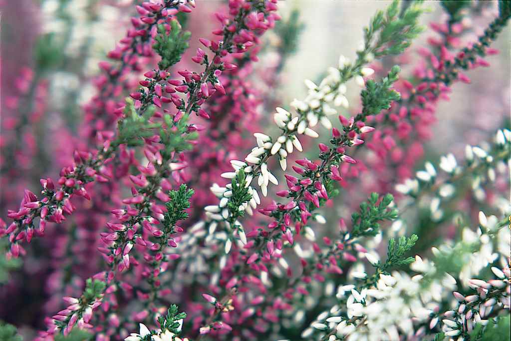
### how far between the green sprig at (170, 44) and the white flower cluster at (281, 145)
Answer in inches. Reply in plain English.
Looks like 1.3in.

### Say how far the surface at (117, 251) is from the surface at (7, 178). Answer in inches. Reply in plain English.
About 3.3in, straight-line.

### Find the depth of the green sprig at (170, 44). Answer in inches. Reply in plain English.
The camera is 5.5in from the green sprig at (170, 44).

